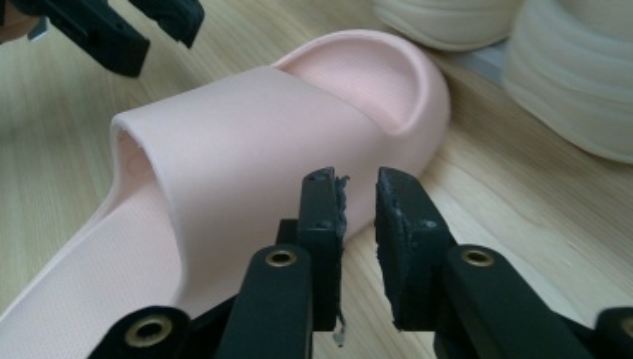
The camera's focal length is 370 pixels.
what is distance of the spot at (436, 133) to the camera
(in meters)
approx. 0.167 m
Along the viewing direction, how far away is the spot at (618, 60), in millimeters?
approx. 114 mm
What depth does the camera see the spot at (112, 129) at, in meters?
approx. 0.172 m
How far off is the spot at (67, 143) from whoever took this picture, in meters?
approx. 0.279 m
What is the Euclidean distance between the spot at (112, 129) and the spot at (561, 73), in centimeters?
approx. 18.5 cm
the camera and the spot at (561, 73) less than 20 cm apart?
yes
